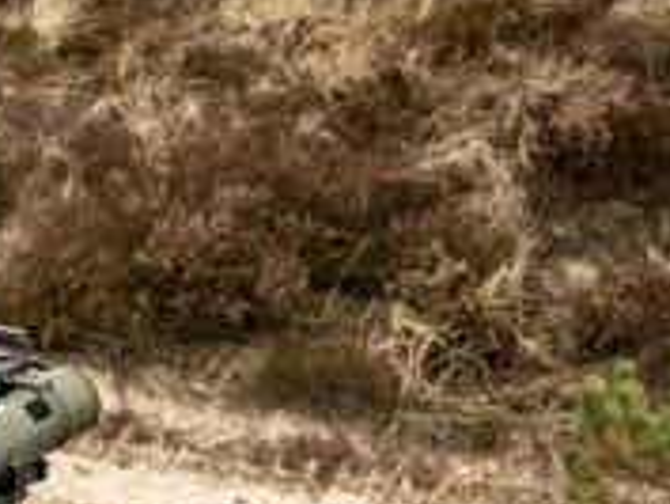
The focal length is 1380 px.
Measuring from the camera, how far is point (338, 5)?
9.96 m

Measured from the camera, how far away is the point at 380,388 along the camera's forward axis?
6.98m

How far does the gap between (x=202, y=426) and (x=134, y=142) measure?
2350mm

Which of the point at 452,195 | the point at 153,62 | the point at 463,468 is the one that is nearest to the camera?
the point at 463,468

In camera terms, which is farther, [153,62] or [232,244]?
[153,62]

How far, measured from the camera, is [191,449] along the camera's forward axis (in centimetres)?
675

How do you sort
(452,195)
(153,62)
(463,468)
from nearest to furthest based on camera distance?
(463,468) → (452,195) → (153,62)

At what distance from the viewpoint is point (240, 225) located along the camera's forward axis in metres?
7.77

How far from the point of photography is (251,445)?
22.2ft

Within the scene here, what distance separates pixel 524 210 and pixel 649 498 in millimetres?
2288

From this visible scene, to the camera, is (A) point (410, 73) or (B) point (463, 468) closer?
(B) point (463, 468)

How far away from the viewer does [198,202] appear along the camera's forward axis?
26.1 ft

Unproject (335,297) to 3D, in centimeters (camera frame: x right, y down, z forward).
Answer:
(-1, 25, 757)

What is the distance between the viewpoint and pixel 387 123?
8592 mm

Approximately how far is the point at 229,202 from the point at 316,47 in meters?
2.03

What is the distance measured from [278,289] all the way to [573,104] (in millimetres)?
2264

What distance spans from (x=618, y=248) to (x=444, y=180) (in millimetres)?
1049

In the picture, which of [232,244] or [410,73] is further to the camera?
[410,73]

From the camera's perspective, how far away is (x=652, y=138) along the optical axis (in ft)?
26.6

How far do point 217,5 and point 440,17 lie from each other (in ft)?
6.17

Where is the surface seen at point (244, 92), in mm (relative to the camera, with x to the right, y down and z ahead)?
(-604, -1041, 9073)

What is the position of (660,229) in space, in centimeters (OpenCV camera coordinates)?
(182, -12, 789)

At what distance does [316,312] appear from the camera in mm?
7521
